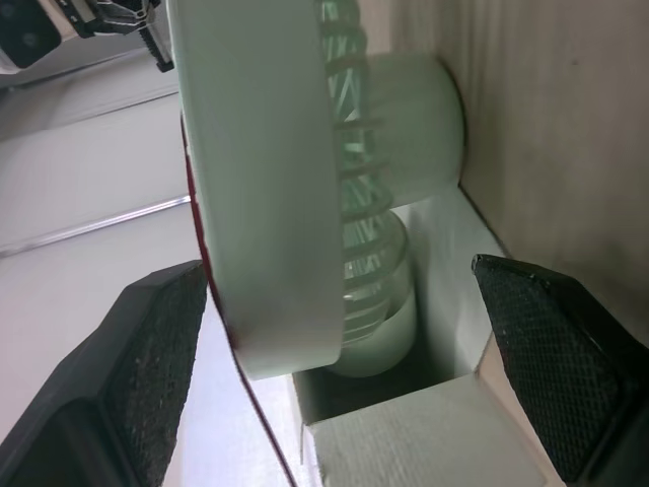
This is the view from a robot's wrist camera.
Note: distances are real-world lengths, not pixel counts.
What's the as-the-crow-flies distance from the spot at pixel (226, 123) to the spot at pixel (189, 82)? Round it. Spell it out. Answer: One centimetre.
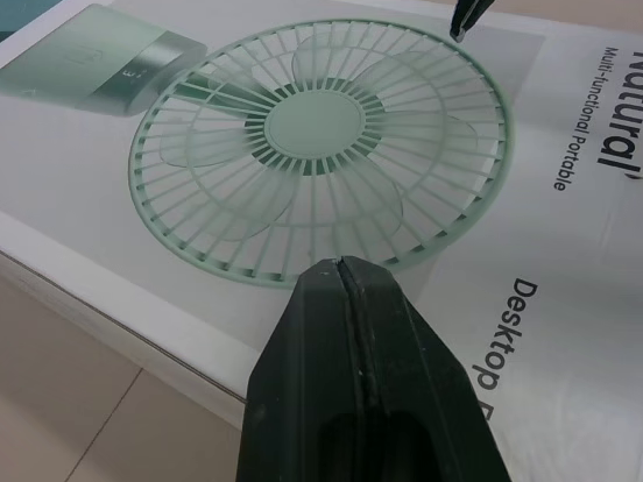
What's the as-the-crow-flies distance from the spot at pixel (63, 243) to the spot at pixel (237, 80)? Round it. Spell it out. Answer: Seven centimetres.
